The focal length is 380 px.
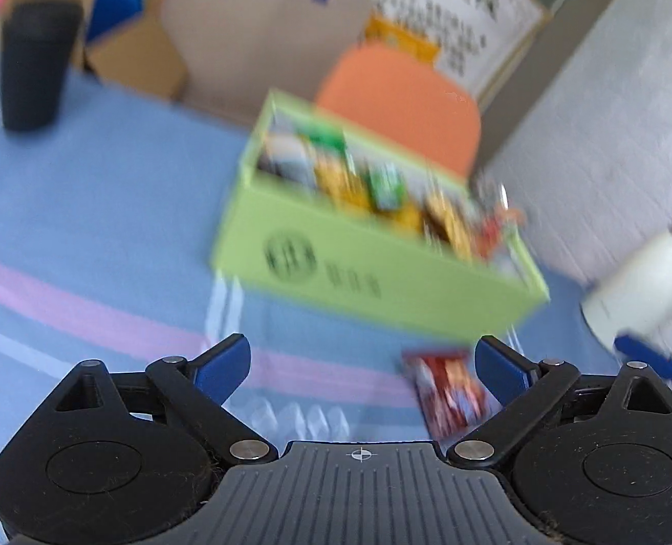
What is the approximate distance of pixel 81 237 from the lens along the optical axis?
233 millimetres

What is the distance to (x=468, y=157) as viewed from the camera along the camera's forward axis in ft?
2.480

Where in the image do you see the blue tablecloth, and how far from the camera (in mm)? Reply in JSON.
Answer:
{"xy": [77, 215], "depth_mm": 243}

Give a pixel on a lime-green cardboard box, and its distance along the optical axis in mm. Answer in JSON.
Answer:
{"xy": [359, 266], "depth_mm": 274}

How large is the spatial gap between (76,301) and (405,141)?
0.654 metres

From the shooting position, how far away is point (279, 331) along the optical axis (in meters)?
0.272

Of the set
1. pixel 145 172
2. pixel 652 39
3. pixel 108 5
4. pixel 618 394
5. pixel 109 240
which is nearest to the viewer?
pixel 618 394

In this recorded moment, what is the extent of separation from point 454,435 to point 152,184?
322 mm

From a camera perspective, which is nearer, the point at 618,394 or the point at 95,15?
the point at 618,394

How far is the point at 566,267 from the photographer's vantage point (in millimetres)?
765

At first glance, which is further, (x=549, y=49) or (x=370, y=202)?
(x=549, y=49)

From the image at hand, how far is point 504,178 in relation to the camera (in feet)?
3.443

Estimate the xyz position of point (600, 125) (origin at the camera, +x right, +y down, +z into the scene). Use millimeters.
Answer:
(654, -362, 729)

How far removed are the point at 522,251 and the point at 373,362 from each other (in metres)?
0.198

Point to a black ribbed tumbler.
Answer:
(39,67)

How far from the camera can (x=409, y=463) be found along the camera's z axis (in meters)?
0.059

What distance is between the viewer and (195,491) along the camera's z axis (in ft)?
0.168

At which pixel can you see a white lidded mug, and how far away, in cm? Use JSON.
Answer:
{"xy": [655, 281], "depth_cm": 44.0}

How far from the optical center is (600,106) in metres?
0.733

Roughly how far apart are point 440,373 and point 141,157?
328 millimetres

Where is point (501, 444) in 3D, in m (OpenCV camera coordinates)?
(0.031, 0.033, 0.063)
